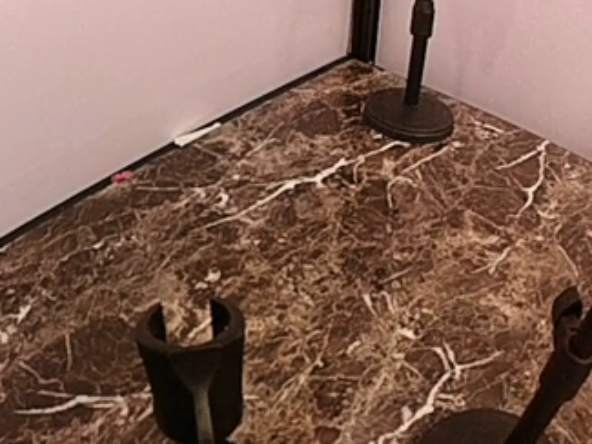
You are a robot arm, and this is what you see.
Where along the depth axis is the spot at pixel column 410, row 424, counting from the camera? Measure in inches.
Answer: about 16.1 inches
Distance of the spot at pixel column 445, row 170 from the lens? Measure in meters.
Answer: about 0.660 meters
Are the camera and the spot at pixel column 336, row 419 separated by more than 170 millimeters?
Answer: yes
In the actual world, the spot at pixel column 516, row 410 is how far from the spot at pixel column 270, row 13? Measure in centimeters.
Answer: about 53.6 centimeters
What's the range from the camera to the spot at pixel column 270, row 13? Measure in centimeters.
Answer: about 74.5 centimeters
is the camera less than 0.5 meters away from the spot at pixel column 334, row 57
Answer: no
